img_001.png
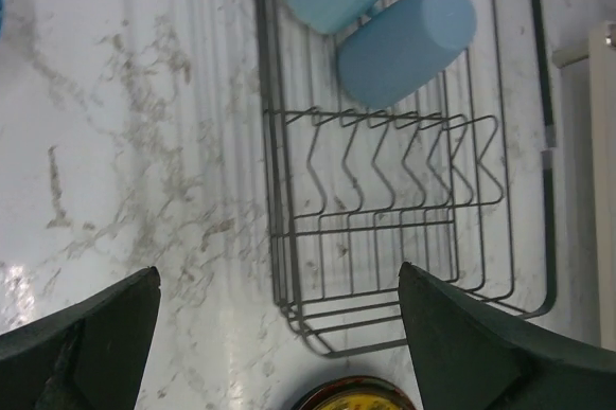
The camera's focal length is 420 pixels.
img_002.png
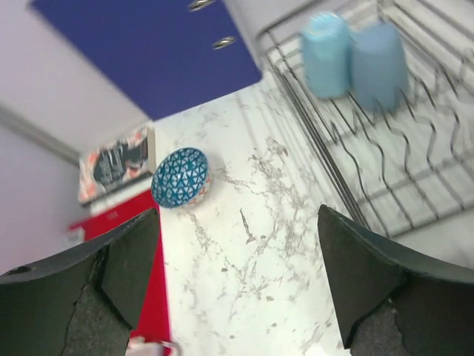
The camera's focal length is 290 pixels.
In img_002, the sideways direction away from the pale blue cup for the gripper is left.
